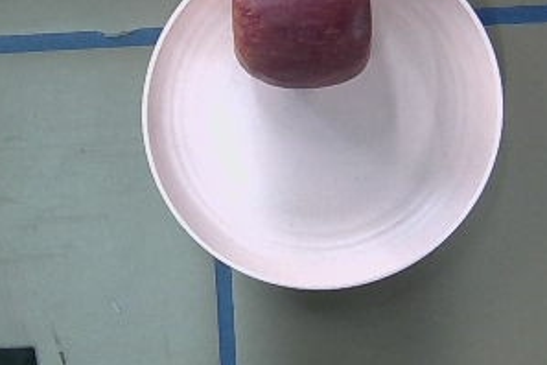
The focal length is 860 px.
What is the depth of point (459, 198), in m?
0.48
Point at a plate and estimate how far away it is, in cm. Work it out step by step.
Pixel: (315, 188)
Opposite edges: (153, 172), (492, 51)
Span in the image = sqrt((492 - 153)^2 + (172 - 51)^2) = 360 px
True span ≈ 19.6 cm
Depth = focal length * true span / span in the image = 860 * 19.6 / 360 = 46.8 cm
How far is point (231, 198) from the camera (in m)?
0.50
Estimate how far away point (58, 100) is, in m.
0.50
